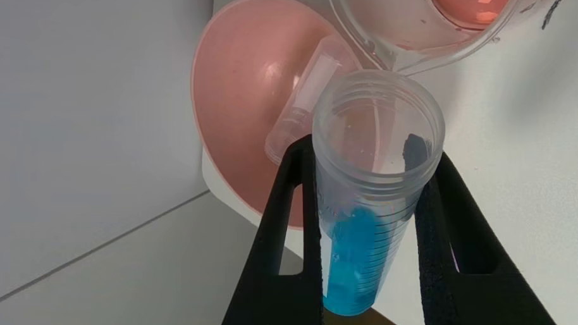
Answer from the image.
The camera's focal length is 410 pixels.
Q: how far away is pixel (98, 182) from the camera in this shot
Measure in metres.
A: 0.355m
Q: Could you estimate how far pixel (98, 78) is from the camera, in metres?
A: 0.311m
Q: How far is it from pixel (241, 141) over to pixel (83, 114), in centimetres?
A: 11.6cm
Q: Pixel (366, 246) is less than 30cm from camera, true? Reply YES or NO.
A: YES
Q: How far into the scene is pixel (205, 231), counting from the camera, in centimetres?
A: 52.6cm
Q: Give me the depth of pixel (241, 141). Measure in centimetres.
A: 32.0cm
